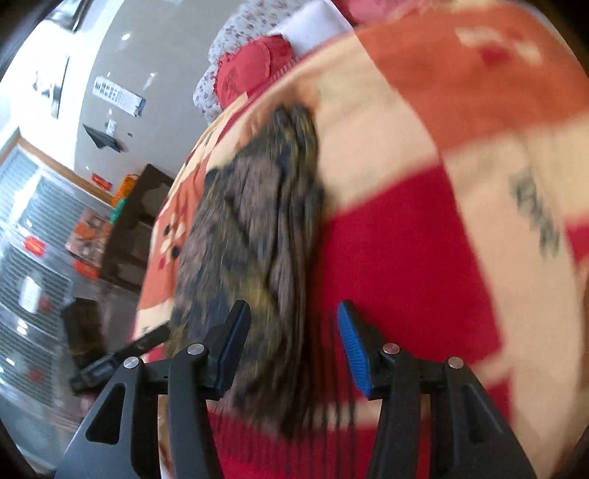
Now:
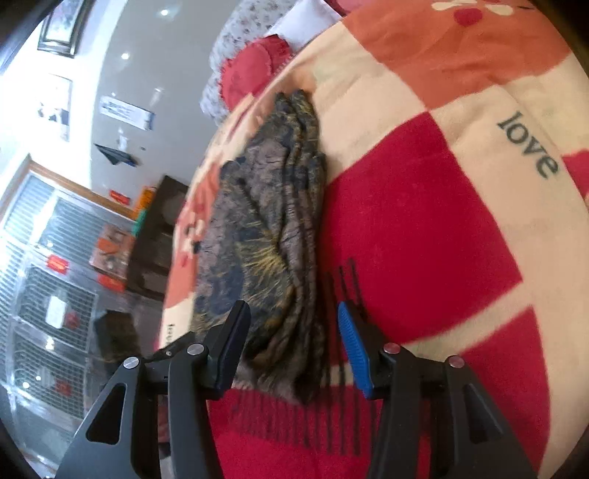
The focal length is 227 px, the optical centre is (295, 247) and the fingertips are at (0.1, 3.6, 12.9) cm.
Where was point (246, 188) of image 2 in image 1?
[234, 206]
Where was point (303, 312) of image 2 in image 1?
[291, 358]
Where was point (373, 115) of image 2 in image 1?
[379, 150]
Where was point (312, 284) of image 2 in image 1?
[302, 331]
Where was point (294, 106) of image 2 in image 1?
[294, 122]
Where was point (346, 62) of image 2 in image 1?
[356, 83]
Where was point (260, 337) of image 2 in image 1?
[248, 380]
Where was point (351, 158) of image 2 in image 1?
[352, 195]
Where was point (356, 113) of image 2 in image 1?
[361, 143]
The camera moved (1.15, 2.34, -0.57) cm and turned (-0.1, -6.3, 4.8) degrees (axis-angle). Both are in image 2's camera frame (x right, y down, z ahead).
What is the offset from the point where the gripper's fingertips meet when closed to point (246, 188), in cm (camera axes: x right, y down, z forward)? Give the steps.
In image 1: (234, 206)
Lens distortion: small
Corrected for the turn = (234, 206) rotated by (0.1, 6.3, -4.8) degrees = (257, 211)
Parallax in y = 211 - 188 = 23 px
Pixels from centre = 211 - 247 = -36 px
Depth = (focal length * move down - pixels from centre * move ahead) / parallax = (227 * 2.34 - (-36) * (-0.57)) / 23 = (531.18 - 20.52) / 23 = 510.66 / 23 = 22.2 cm
Right of the camera ~ -5.1 cm
Down from the camera ~ -6.0 cm
Offset = (right, down, depth) - fingertips = (-5.1, -6.0, 22.2) - (0.1, 3.6, 12.9) = (-5.2, -9.6, 9.3) cm
Between the fingers? no
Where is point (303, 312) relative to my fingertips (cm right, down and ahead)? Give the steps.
In image 1: (291, 358)
Lens distortion: too large to triangulate
Depth by eye ~ 12.7 cm
Right of the camera ~ 0.5 cm
Down from the camera ~ 3.8 cm
Offset = (right, down, depth) - fingertips = (0.5, 3.8, 12.7) - (0.1, 3.6, 12.9) = (0.4, 0.2, -0.2) cm
Between the fingers? yes
